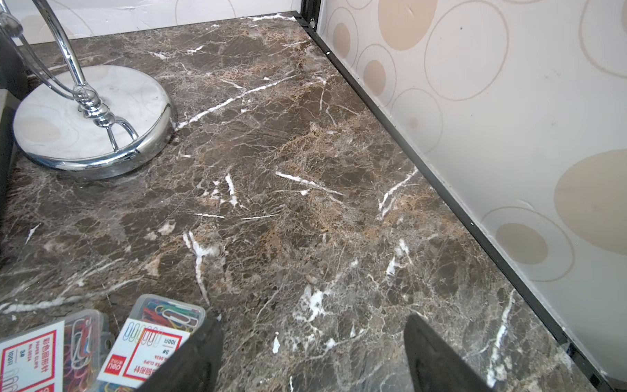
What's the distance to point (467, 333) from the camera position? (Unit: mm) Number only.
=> 232
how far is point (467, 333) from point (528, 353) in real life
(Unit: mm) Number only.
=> 66
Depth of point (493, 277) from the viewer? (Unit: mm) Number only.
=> 265
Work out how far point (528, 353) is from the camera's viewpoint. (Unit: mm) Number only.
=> 234
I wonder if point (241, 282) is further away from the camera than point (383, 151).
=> No.
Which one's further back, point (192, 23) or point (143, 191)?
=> point (192, 23)
